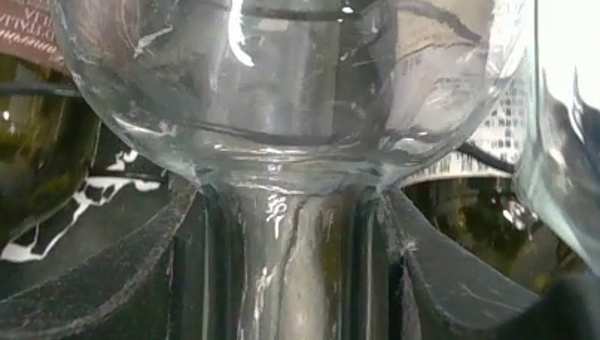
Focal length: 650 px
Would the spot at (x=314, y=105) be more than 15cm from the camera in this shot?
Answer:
no
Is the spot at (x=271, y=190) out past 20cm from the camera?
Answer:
no
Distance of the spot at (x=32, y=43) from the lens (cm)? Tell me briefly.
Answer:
From the lens, the spot at (x=32, y=43) is about 20.0cm away.
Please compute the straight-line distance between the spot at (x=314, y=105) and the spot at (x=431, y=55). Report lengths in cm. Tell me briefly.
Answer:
Measured in 3D, the distance from the spot at (x=314, y=105) to the spot at (x=431, y=55) is 2.2cm.
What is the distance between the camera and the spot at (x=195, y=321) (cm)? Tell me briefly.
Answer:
The distance from the camera to the spot at (x=195, y=321) is 11.2cm.
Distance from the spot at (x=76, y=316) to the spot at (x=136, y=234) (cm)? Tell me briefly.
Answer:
The actual distance between the spot at (x=136, y=234) and the spot at (x=76, y=316) is close to 3.6cm.
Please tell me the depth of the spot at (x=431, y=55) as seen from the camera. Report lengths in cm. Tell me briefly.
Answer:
The spot at (x=431, y=55) has a depth from the camera of 10.9cm.
